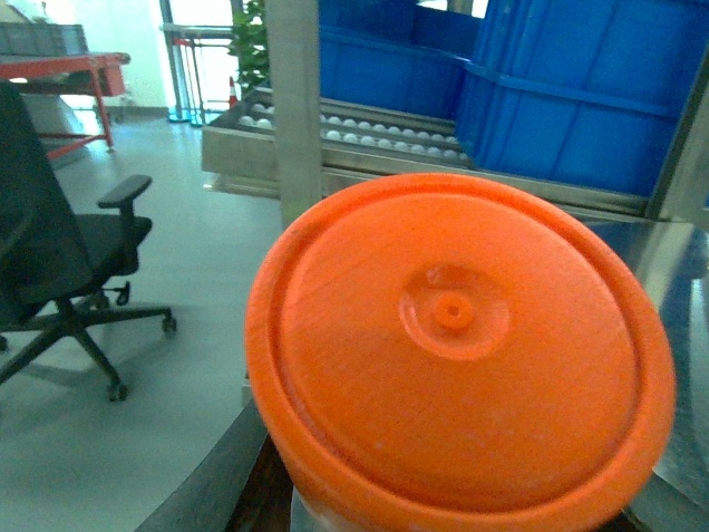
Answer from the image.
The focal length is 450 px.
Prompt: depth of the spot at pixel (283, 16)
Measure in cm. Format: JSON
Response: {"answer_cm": 58.1}

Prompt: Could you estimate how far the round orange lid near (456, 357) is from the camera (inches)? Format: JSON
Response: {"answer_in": 2.4}

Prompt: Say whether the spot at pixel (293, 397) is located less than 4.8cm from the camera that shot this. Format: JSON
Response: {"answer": false}

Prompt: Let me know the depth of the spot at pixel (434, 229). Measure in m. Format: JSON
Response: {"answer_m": 0.064}

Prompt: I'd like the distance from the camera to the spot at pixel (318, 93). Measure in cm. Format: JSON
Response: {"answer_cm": 64.2}

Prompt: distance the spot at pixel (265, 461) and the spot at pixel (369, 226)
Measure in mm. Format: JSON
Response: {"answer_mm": 41}

